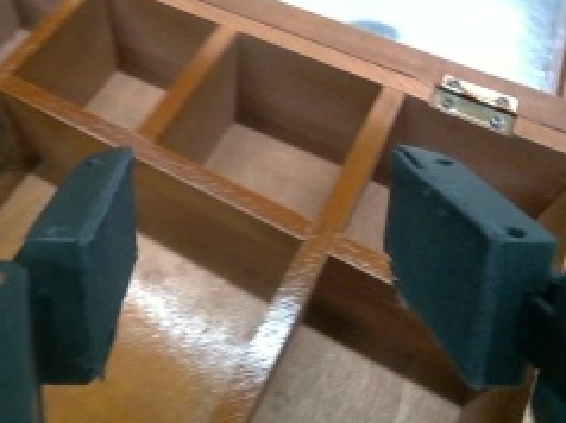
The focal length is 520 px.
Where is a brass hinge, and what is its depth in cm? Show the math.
Pixel: (469, 103)
Opposite edges: (437, 90), (515, 118)
Size in the image = sqrt((515 - 437)^2 + (118 - 90)^2) = 83 px
Real size: about 2.5 cm
Depth = focal length * real size / size in the image = 520 * 2.5 / 83 = 15.7 cm
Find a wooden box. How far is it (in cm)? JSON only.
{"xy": [53, 55], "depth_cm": 20.3}
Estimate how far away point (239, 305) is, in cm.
18.6
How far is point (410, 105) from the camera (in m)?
0.17
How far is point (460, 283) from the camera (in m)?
0.08
